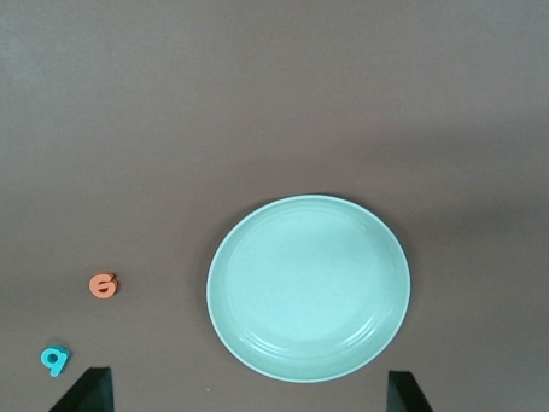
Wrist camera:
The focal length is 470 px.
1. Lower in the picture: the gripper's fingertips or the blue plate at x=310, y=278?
the gripper's fingertips
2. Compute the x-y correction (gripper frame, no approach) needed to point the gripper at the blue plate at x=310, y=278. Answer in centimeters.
3.9 centimetres to the right, 4.4 centimetres down
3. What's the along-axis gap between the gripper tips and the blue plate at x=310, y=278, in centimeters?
~30.5 centimetres
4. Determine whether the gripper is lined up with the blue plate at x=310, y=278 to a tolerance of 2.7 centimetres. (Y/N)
N
